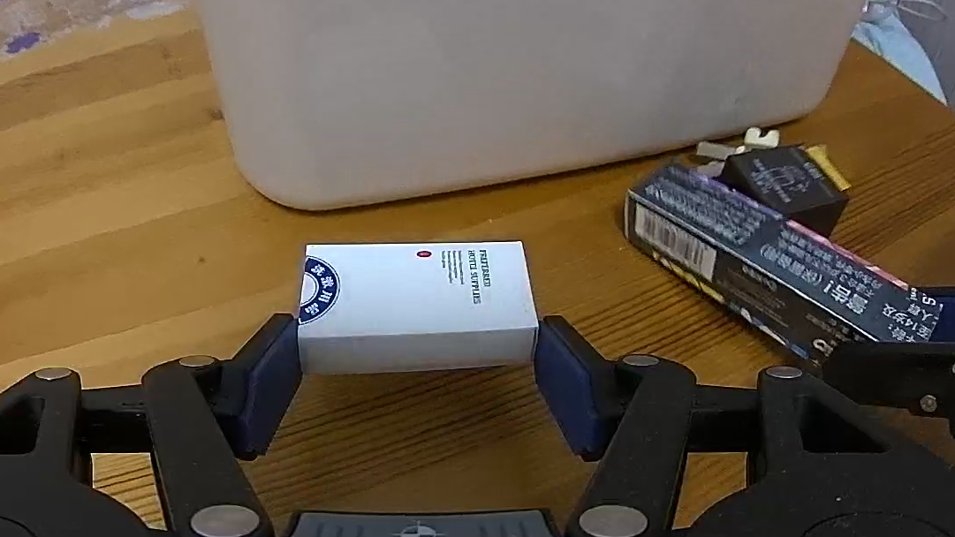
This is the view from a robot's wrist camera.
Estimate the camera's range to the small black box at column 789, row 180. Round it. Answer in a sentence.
The camera sees the small black box at column 789, row 180 at a depth of 21 centimeters.
